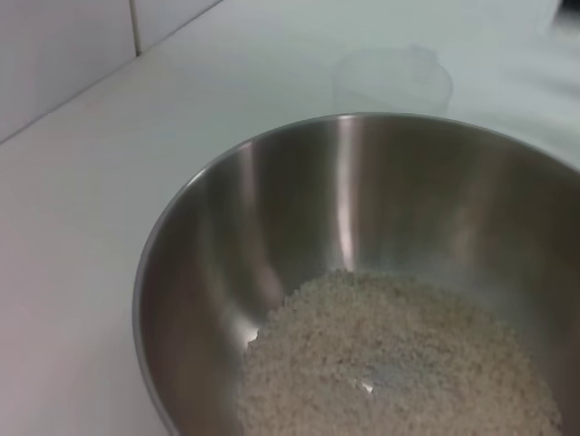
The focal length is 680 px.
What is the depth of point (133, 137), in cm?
46.6
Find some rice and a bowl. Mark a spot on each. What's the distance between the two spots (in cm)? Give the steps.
Rice: at (398, 369), depth ~ 33.4 cm
Bowl: at (342, 189), depth ~ 36.8 cm
Offset across the image ~ 9.0 cm
Depth offset = 36.8 - 33.4 = 3.4 cm
Straight-line distance = sqrt(offset across the image**2 + depth offset**2) = sqrt(9.0**2 + 3.4**2) = 9.6 cm
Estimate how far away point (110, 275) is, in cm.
37.5
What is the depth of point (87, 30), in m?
0.482
